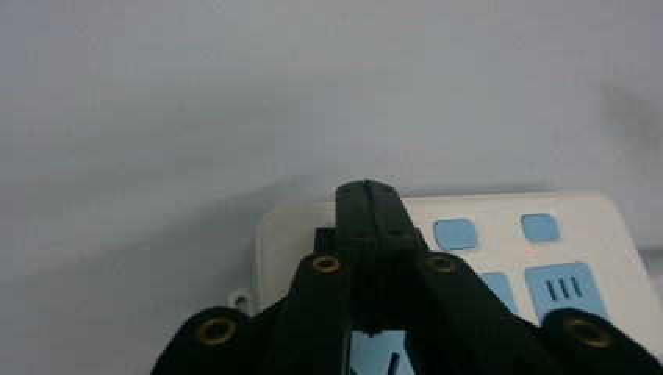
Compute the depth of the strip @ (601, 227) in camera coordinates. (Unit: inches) 5.9 inches.
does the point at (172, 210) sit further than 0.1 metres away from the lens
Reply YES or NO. YES.
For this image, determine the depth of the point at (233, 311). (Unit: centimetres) 6.1 centimetres.
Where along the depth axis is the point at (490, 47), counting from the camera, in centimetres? 22.3 centimetres.
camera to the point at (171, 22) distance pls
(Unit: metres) 0.169 metres.
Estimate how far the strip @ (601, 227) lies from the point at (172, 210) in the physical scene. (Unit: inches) 7.3 inches.
